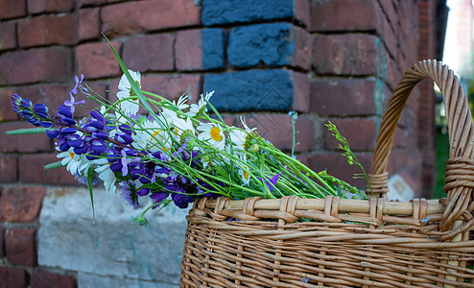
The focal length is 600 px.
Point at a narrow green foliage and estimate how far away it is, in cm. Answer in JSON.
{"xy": [348, 153], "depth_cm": 72.8}
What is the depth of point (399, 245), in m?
0.568
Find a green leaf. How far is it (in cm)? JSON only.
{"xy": [130, 80], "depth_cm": 58.8}
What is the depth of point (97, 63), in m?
1.012
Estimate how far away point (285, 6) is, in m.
0.885
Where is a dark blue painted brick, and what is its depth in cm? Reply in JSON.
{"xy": [250, 90], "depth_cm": 89.9}
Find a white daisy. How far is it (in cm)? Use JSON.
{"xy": [128, 93], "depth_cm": 64.7}
